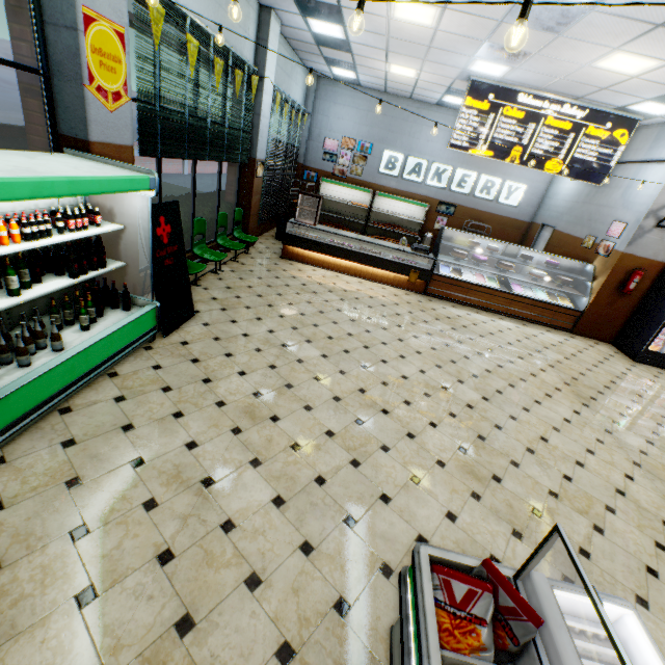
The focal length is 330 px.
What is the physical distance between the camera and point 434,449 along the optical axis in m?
3.80

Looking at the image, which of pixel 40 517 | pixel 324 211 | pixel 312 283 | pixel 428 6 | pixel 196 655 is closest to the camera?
pixel 196 655

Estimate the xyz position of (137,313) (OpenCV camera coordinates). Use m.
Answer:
(-2.27, -0.22, 3.87)

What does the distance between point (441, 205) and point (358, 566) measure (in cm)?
1282

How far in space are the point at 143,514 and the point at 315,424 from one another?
1771mm

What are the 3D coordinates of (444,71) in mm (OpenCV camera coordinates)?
(2647, -6192, 7879)

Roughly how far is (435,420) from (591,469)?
1.97m

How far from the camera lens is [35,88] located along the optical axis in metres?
3.30

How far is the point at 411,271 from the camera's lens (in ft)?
28.3

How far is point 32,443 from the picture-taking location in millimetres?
2795

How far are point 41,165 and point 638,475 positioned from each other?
714 cm

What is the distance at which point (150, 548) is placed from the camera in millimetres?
2311

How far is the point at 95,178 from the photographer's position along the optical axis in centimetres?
275

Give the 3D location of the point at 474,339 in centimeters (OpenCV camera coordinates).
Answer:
(298, 14, 698)

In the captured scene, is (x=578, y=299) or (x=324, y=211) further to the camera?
(x=324, y=211)

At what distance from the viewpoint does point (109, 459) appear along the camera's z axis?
2.82 m

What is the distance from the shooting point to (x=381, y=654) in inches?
82.0

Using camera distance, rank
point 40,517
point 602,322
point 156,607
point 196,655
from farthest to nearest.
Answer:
point 602,322, point 40,517, point 156,607, point 196,655

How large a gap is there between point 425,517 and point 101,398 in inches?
132

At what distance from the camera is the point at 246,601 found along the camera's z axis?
2.17 m

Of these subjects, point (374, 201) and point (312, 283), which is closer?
point (312, 283)

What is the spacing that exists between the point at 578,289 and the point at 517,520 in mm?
8039

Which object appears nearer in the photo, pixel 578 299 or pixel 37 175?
pixel 37 175
